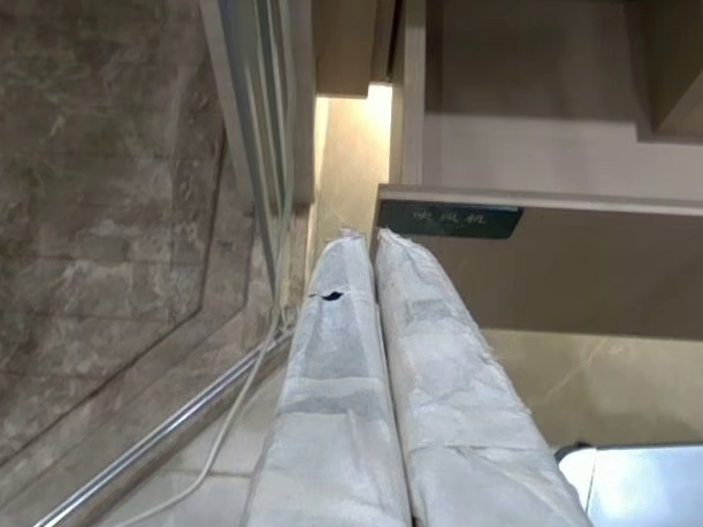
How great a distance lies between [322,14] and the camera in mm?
638

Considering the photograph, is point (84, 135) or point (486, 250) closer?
point (486, 250)

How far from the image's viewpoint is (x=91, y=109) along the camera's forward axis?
0.904 meters

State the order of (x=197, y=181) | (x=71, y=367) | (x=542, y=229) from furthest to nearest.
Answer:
1. (x=197, y=181)
2. (x=71, y=367)
3. (x=542, y=229)

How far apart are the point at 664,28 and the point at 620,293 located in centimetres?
24.4

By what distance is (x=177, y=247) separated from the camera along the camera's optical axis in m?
0.840

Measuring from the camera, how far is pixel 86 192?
0.857 metres

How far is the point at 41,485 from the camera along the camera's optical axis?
0.713 m

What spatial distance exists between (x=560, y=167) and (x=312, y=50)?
247 mm

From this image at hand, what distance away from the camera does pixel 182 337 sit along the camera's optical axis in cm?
79.5

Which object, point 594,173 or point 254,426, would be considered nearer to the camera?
point 594,173

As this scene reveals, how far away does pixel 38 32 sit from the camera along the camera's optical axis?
943mm

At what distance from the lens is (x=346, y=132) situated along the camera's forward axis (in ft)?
3.072

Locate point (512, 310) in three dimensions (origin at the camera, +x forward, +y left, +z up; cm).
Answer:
(62.4, -13.0, -3.8)

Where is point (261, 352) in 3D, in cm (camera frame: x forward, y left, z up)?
(77.7, 9.7, -9.3)

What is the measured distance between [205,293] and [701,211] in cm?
52.1

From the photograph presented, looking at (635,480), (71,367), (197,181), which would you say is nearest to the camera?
(635,480)

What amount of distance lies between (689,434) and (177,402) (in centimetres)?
53.6

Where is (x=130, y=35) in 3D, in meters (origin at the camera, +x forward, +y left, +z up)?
(0.950, 0.287, 0.294)

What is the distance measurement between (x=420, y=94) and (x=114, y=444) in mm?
461

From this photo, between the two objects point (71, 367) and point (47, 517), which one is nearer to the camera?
point (47, 517)

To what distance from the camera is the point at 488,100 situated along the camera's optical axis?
70.5 centimetres

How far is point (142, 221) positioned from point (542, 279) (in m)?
0.481
